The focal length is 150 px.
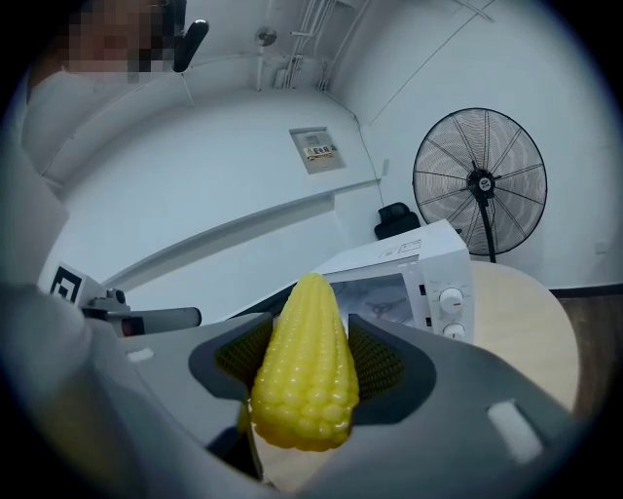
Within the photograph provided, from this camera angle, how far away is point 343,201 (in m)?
1.383

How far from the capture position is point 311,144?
1.340 metres

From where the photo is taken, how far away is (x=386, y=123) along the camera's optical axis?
3.864 feet

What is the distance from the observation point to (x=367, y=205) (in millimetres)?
1449

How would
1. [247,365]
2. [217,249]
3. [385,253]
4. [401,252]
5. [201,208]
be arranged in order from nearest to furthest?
[247,365]
[401,252]
[385,253]
[201,208]
[217,249]

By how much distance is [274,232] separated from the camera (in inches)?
49.40

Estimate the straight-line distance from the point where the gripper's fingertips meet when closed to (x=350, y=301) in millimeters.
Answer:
536

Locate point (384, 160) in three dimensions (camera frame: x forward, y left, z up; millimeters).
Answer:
(1392, -791, 932)

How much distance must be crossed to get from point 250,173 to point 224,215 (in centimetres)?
40.8

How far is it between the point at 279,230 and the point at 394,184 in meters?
1.315

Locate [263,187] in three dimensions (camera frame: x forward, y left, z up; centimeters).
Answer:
(111.9, 39.4, 46.8)

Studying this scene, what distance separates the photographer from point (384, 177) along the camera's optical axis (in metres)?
1.483

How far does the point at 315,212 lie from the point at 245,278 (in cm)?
86.3

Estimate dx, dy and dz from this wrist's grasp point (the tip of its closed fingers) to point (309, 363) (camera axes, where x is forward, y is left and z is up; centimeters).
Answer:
(-4.5, -0.6, -0.5)

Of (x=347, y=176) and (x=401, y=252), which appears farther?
(x=347, y=176)

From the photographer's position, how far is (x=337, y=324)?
9.2 cm

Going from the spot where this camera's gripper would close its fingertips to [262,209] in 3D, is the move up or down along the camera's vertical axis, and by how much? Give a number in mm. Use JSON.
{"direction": "up", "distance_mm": 336}

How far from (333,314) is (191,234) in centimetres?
123.3

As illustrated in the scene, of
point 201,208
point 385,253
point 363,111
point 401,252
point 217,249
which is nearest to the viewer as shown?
point 401,252

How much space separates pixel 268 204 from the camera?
3.666 ft

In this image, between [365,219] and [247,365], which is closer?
[247,365]

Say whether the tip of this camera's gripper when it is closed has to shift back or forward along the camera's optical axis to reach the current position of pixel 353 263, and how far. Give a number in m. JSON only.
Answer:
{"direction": "forward", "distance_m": 0.267}

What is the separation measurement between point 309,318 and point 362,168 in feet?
5.629

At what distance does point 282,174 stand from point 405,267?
47.44 inches

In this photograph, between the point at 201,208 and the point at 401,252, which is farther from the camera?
the point at 201,208

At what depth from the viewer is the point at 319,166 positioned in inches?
51.96

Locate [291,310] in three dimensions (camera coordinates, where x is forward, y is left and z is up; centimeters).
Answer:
(9.9, 1.5, -4.6)
